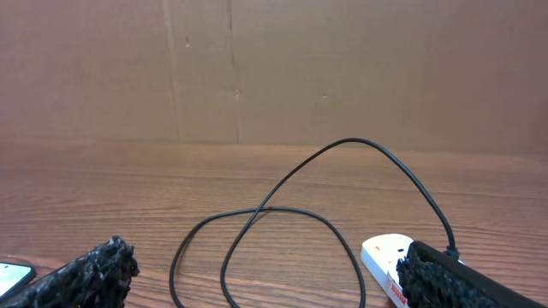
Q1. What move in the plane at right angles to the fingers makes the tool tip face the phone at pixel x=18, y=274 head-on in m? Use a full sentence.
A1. 0.287 meters to the left and 0.183 meters down should do it.

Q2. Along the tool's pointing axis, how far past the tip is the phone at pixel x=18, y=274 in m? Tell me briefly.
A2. About 0.153 meters along the axis.

